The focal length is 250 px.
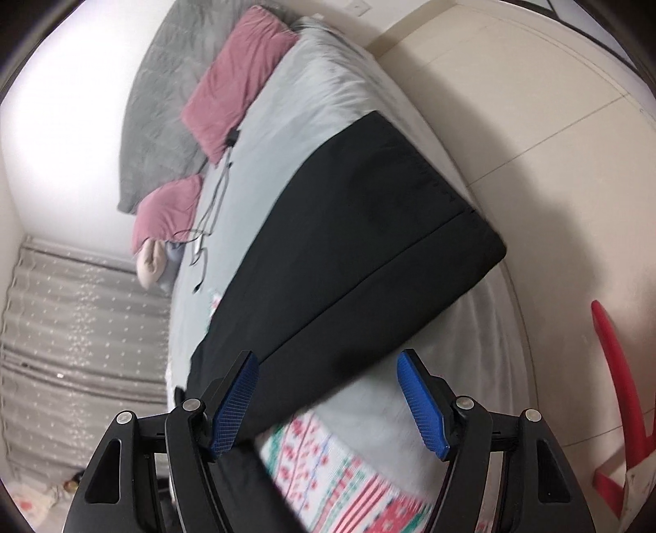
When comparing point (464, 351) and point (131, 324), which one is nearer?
point (464, 351)

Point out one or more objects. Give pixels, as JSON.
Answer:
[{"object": "red chair", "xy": [615, 369]}]

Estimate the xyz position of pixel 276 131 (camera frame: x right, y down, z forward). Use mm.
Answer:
(-99, -286, 389)

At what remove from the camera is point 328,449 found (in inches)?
5.60

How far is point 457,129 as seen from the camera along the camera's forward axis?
55.5 cm

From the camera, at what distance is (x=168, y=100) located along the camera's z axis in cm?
81.3

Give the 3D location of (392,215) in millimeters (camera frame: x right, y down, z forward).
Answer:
(39, -45, 150)

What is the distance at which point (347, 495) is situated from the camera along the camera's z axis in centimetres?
12.0

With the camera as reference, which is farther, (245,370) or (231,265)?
(231,265)

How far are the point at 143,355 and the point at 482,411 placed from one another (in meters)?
2.697

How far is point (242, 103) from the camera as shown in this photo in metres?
0.720

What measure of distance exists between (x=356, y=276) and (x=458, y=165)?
2.002ft

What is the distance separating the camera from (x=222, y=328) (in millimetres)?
290

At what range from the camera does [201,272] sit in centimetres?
67.0

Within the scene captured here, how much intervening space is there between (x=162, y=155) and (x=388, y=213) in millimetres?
1599

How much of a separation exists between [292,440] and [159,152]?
5.366 feet

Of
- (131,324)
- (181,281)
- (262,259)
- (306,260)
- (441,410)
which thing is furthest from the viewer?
(131,324)

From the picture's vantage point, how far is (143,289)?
212.9cm
